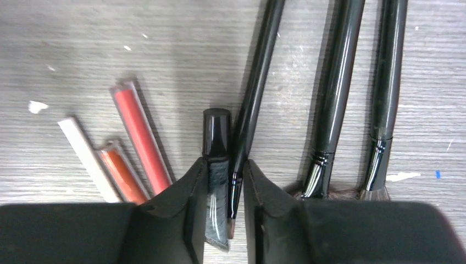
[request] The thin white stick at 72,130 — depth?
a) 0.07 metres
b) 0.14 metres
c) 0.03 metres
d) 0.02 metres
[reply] b)
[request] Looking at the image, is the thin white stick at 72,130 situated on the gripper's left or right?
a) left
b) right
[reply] a)
